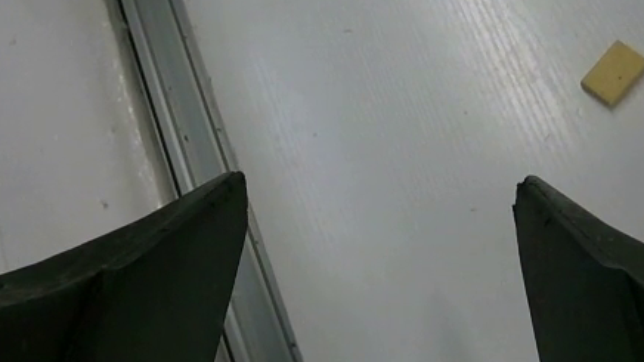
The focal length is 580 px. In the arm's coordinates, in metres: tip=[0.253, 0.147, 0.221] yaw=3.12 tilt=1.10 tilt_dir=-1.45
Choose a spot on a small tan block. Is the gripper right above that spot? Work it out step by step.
Small tan block: pixel (619, 68)
Where the gripper would land: (484, 216)
Offset right in the picture: about 0.080 m
Offset up in the picture: about 0.082 m
Picture right, in the arm's axes = (cos(yaw), sin(yaw)) = (cos(3.12), sin(3.12)) = (-1.000, 0.022)
Picture up, in the arm's axes = (-sin(yaw), cos(yaw)) = (-0.022, -1.000)
Move = offset right * picture right + offset up * picture up = 0.080 * (-1.000, 0.022) + 0.082 * (-0.022, -1.000) = (-0.082, -0.080) m
New position = tip + move = (0.253, 0.147) + (-0.082, -0.080) = (0.171, 0.067) m
Length of the move = sqrt((-0.082)^2 + (-0.080)^2) = 0.115 m
Lined up (within 0.02 m)? 0.115 >= 0.02, so no
